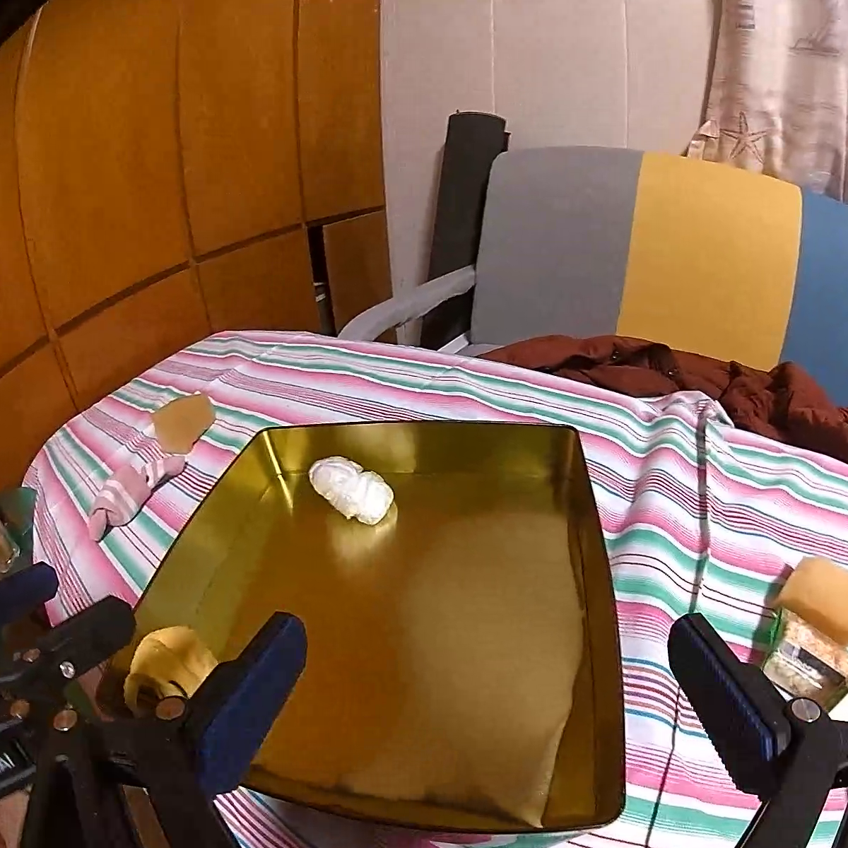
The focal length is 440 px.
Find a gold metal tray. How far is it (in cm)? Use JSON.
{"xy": [417, 628], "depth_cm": 24.6}
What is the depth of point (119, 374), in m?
0.60
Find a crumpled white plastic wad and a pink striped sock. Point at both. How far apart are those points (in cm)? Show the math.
Crumpled white plastic wad: pixel (352, 488), depth ≈ 30.0 cm
Pink striped sock: pixel (128, 490), depth ≈ 32.7 cm
Offset in the image plane ≈ 26.3 cm
Depth offset = 32.7 − 30.0 = 2.7 cm
Distance = √(offset in the image plane² + depth offset²) = √(26.3² + 2.7²) = 26.4 cm
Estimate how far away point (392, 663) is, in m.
0.23
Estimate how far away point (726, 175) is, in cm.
65.3
